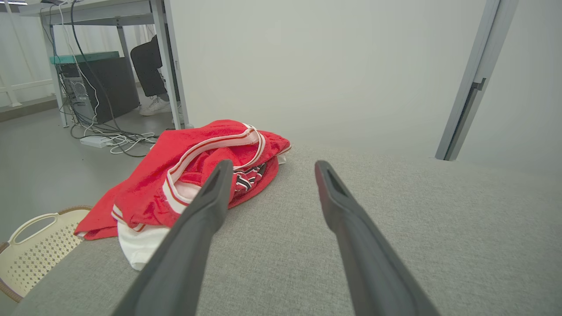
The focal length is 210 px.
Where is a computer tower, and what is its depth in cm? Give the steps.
Pixel: (110, 68)
Endpoints: (92, 60), (110, 120)
Apparent size = sqrt((110 - 92)**2 + (120 - 60)**2) = 63 px
Actual size ~ 44.8 cm
Depth = focal length * actual size / apparent size = 210 * 44.8 / 63 = 149.3 cm
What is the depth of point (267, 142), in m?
0.317
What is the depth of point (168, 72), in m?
1.019
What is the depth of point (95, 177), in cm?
114.8
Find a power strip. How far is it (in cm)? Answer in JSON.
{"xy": [92, 141], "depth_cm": 147.5}
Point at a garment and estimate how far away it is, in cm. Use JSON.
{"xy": [137, 211], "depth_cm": 24.0}
